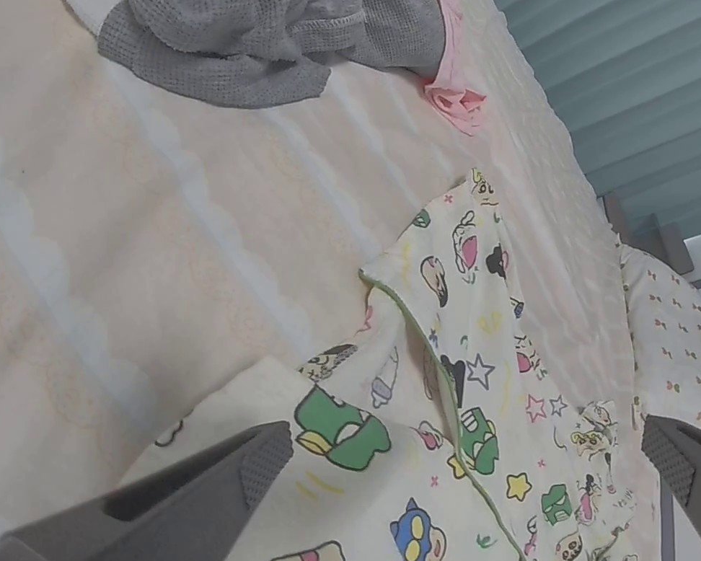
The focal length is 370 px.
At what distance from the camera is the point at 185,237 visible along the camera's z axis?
0.171 metres

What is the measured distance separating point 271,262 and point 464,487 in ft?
0.610

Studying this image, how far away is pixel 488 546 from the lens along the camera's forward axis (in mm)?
222

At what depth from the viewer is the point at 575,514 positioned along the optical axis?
318 mm

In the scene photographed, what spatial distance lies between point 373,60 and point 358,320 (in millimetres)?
226

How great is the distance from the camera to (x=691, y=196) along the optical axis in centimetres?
111.1

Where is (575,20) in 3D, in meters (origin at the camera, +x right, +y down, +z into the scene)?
(0.731, -0.914, 0.943)

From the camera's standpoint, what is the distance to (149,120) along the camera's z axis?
169 mm

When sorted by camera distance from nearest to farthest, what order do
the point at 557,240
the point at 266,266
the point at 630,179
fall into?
the point at 266,266, the point at 557,240, the point at 630,179

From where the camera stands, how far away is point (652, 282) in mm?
877

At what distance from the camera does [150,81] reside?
172mm

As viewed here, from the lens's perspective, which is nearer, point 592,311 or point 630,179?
point 592,311

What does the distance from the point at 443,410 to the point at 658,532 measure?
0.832m

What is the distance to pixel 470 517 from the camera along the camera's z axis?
0.721ft

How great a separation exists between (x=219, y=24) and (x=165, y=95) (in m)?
0.046

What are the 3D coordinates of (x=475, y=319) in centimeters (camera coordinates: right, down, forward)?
(9.9, 3.2, 28.9)

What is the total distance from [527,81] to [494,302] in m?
0.802

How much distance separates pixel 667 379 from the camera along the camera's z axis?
25.60 inches

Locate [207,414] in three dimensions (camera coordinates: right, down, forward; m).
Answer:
(-0.060, 0.055, 0.153)

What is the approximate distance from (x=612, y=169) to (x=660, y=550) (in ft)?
4.494

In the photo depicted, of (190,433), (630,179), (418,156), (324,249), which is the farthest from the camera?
(630,179)

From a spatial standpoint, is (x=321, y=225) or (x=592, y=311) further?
(x=592, y=311)
